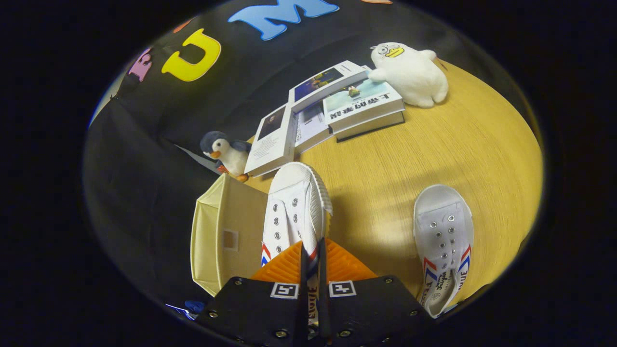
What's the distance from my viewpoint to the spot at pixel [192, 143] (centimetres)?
76.9 cm
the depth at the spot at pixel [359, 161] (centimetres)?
30.9 cm
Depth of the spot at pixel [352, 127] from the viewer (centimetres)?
30.9 cm
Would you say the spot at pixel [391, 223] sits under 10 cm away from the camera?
no
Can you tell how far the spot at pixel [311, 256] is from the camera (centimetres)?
11.5 cm
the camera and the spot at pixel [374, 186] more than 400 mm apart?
no
